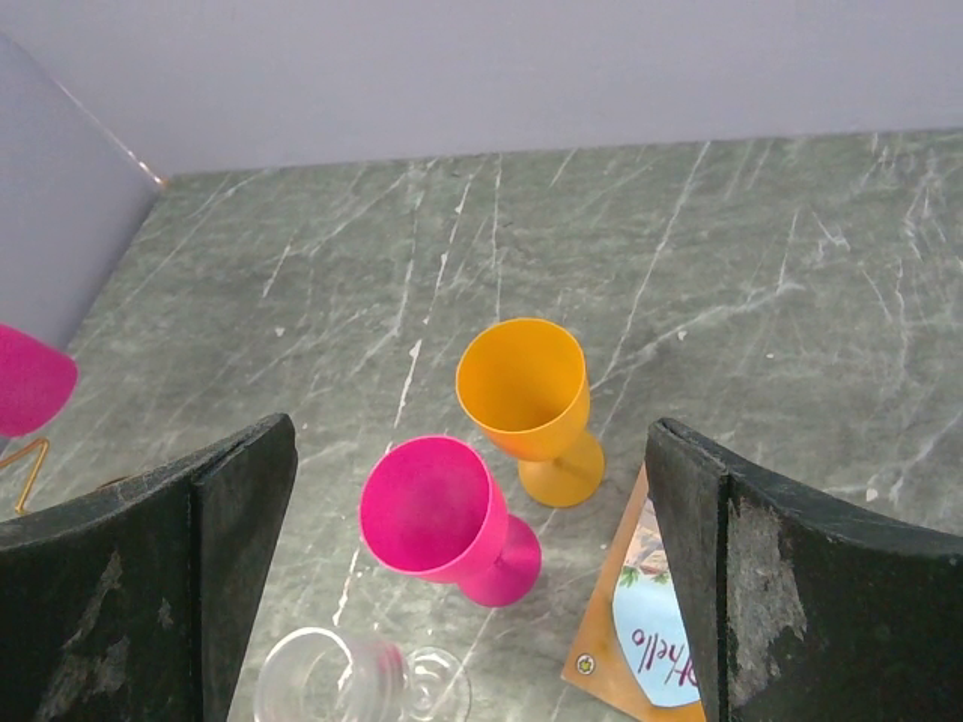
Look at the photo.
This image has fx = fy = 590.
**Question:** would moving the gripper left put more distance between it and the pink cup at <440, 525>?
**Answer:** no

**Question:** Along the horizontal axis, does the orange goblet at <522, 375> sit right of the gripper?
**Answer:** yes

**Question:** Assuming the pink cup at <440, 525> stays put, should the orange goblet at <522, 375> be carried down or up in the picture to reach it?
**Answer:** down

